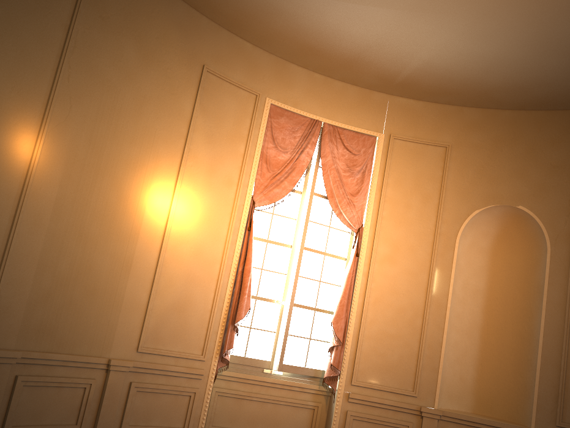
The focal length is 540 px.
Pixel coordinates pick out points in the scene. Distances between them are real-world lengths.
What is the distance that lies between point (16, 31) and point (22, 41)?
0.26 feet

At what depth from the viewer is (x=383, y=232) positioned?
5980mm

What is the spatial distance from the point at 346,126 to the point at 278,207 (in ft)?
3.96

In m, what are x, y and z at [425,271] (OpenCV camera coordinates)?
(1.54, 0.63, 5.86)

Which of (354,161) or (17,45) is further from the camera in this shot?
(354,161)

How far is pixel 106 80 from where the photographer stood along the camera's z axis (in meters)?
4.66

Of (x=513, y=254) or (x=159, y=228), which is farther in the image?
(x=513, y=254)

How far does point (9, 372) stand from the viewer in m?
3.96

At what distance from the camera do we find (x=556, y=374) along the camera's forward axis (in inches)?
205

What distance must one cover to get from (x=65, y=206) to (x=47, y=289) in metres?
0.66

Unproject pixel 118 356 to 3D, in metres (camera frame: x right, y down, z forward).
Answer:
(-1.45, 1.24, 4.73)

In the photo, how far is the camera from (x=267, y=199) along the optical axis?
5749 millimetres

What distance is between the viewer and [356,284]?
584 centimetres

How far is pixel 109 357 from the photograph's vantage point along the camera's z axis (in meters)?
4.68

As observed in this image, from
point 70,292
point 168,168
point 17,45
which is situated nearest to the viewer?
point 17,45

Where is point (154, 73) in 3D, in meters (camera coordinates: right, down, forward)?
(-1.19, -1.28, 5.06)

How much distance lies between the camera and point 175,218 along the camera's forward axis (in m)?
5.17

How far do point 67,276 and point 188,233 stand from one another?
122 centimetres

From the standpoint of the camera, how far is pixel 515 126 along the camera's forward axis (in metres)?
6.05

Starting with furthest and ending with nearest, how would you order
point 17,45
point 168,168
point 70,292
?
1. point 168,168
2. point 70,292
3. point 17,45

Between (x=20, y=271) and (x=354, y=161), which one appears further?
(x=354, y=161)

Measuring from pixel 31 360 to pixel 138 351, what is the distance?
945 mm

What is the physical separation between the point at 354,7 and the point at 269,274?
2.79m
